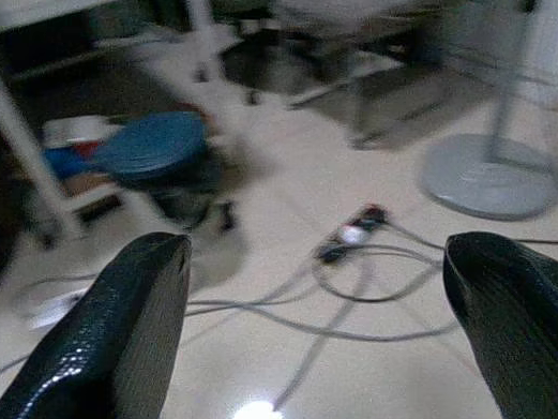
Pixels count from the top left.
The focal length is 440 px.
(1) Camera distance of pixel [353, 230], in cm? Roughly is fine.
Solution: 106 cm
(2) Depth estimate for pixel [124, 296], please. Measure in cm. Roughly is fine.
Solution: 7 cm
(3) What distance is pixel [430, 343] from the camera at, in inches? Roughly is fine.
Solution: 34 in
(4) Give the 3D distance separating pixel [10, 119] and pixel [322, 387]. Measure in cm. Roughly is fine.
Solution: 90 cm
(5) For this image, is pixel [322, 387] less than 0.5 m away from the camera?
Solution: No
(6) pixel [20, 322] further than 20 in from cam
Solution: Yes
